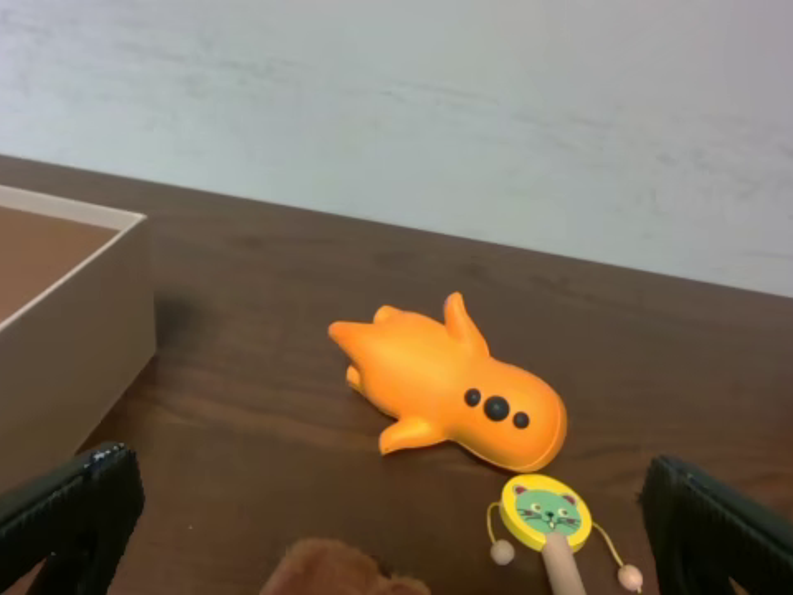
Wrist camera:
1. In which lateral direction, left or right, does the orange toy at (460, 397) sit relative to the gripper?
To grasp the orange toy at (460, 397), the jaws have to slide right.
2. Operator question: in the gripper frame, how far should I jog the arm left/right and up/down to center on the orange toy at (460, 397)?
The alignment correction needed for the orange toy at (460, 397) in gripper coordinates is 40 millimeters right and 107 millimeters down.
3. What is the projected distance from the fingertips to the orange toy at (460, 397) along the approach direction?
In the gripper's forward direction, the gap from the tips to the orange toy at (460, 397) measures 180 millimeters.
